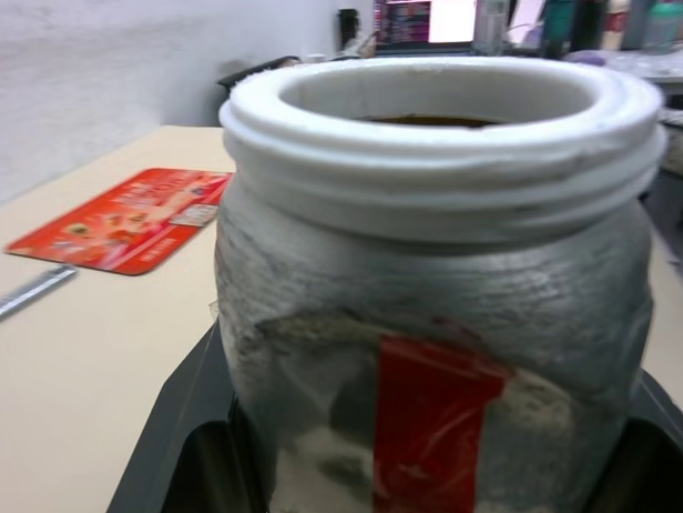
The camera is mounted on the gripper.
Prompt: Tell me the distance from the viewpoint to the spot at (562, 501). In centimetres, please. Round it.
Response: Roughly 6 centimetres from the viewpoint.

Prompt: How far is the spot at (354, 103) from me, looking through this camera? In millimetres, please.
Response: About 66 millimetres from the camera.

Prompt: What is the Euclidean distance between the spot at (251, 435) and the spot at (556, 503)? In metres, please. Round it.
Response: Best guess: 0.04 metres.

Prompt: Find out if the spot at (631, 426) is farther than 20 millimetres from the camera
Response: yes

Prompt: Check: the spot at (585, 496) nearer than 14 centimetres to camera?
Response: yes

